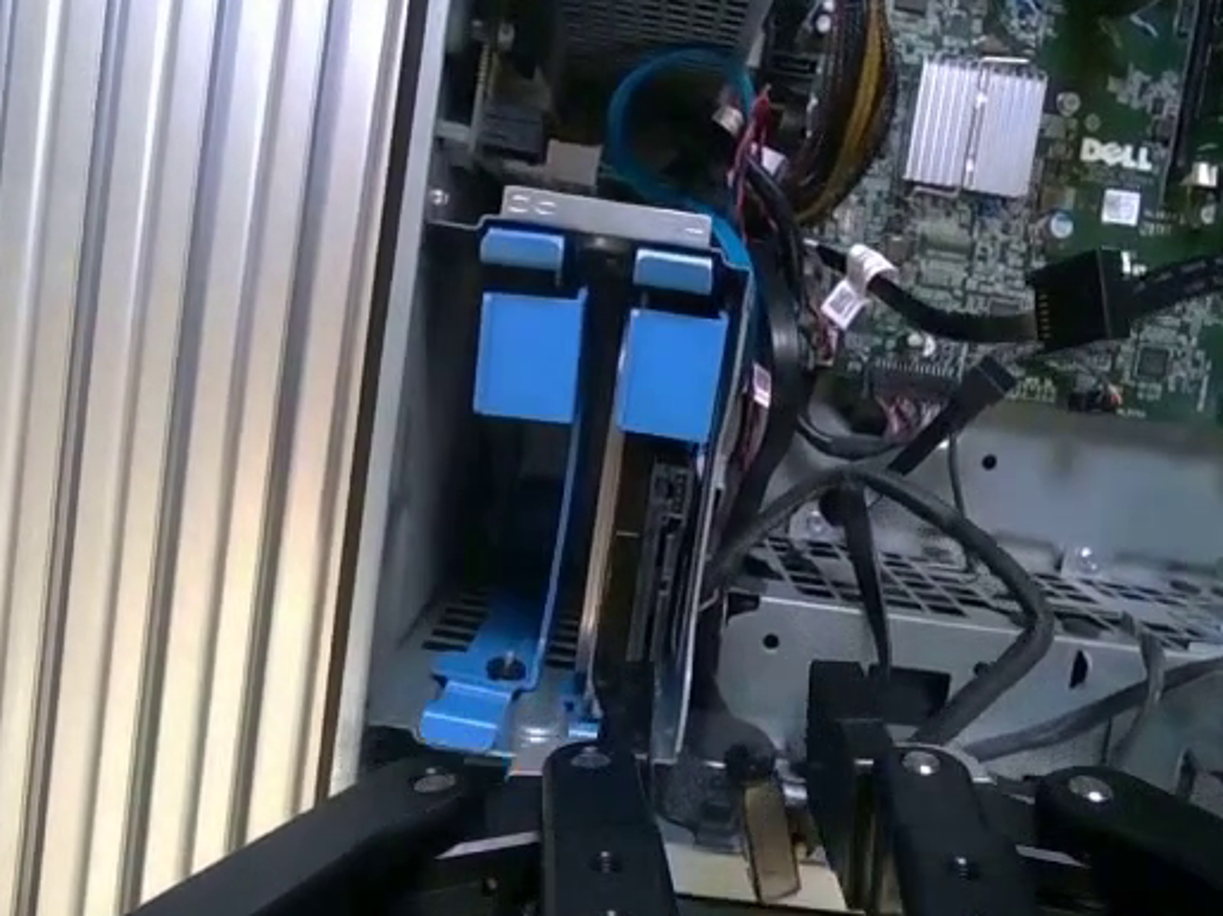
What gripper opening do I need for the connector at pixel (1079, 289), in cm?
1.4 cm
